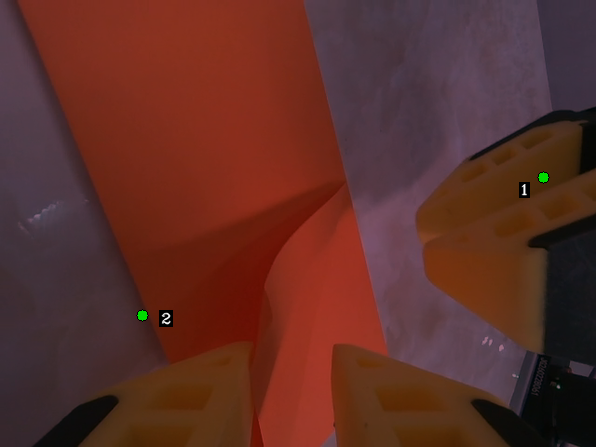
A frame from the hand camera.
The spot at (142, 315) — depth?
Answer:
97 millimetres.
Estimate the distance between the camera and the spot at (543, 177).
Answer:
109 millimetres.
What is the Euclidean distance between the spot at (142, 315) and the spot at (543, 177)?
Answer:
122 millimetres.
